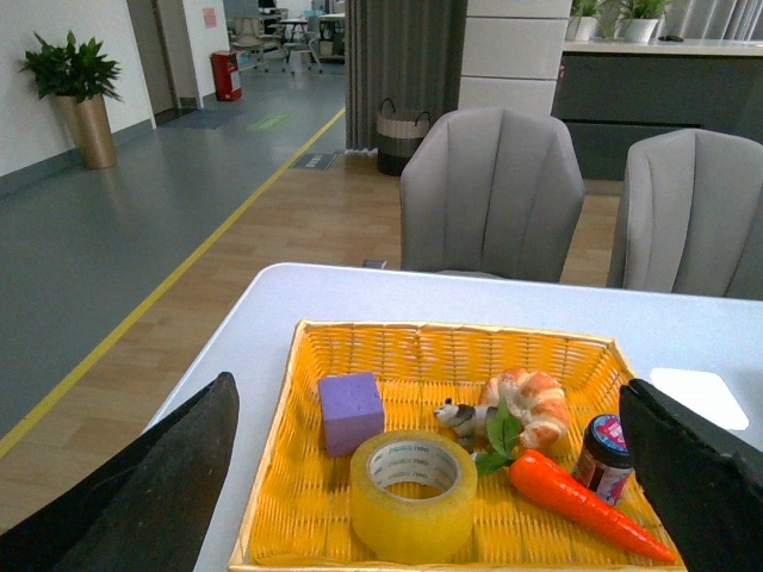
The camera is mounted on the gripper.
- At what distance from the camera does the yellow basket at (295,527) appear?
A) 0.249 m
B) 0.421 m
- B) 0.421 m
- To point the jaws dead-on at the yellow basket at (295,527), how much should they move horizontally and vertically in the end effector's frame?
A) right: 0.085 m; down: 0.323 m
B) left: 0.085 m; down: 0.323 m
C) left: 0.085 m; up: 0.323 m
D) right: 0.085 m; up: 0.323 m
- B) left: 0.085 m; down: 0.323 m
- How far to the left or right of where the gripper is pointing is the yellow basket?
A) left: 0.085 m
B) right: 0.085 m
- A) left: 0.085 m
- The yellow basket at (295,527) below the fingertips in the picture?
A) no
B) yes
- B) yes
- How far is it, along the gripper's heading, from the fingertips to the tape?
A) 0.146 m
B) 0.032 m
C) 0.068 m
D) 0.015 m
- A) 0.146 m
